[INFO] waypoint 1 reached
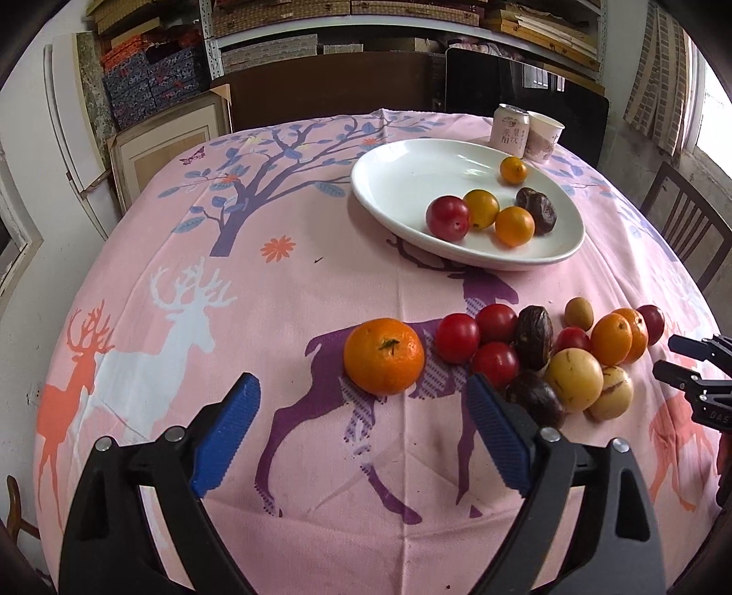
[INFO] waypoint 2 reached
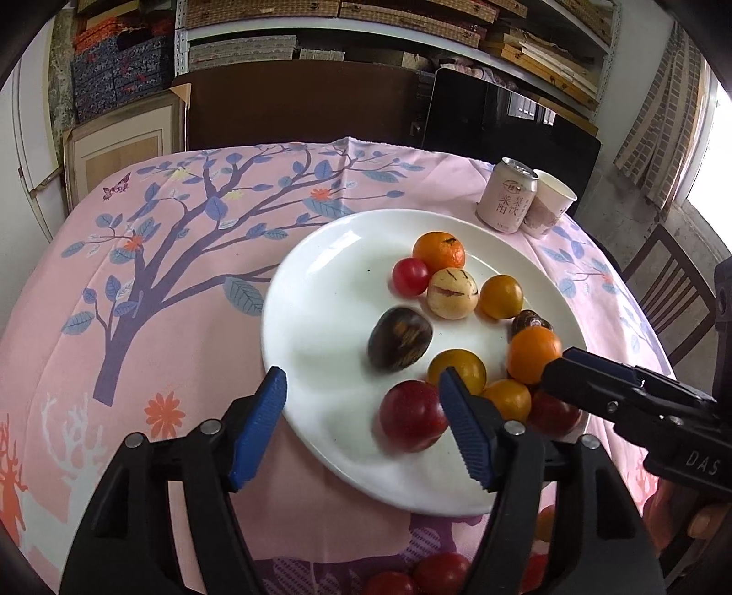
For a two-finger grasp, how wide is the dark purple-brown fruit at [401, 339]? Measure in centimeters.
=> 3.4 centimetres
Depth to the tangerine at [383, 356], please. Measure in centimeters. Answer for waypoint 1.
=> 14.1 centimetres
